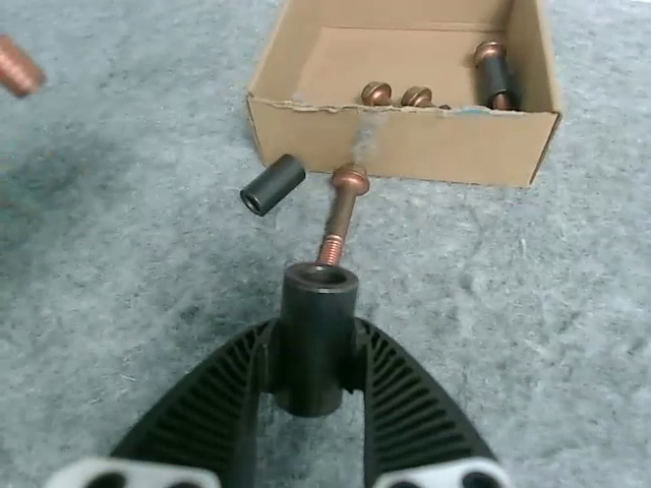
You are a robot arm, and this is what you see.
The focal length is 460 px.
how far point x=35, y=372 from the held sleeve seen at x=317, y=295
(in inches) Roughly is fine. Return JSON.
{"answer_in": 7}
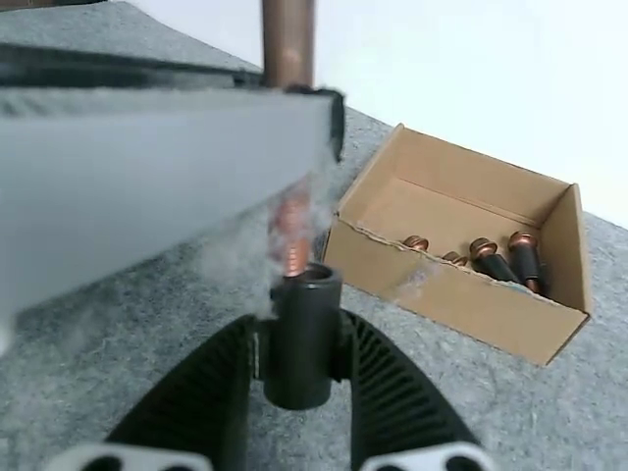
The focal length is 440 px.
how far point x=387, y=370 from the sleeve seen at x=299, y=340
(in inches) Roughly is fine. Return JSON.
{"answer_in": 1}
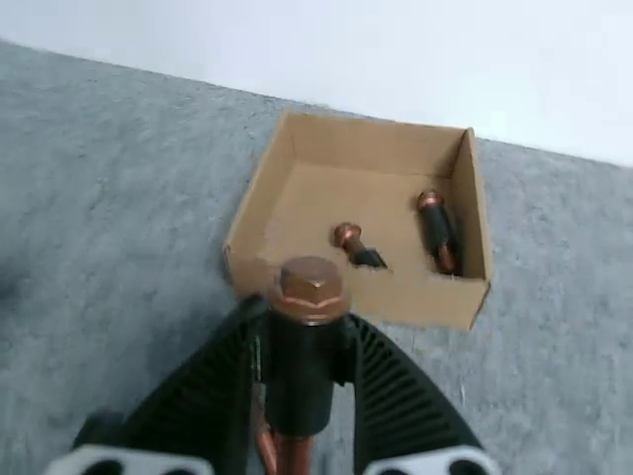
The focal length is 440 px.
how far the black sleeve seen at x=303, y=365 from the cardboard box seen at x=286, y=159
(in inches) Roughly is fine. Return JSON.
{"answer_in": 11}
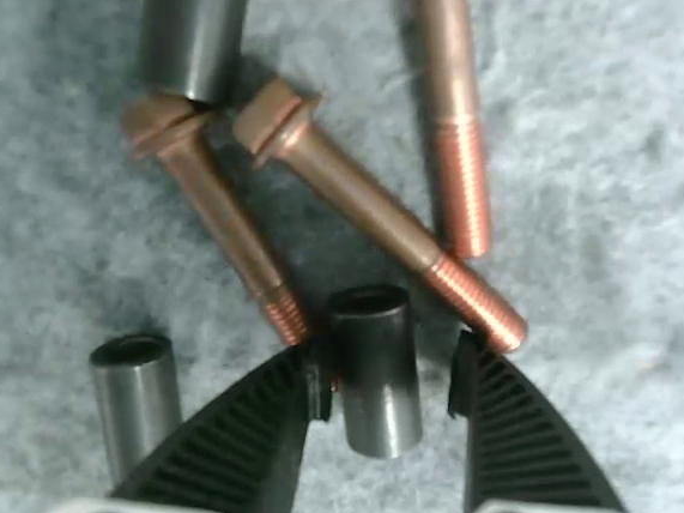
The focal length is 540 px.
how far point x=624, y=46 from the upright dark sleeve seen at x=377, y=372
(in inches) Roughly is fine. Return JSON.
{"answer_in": 3}
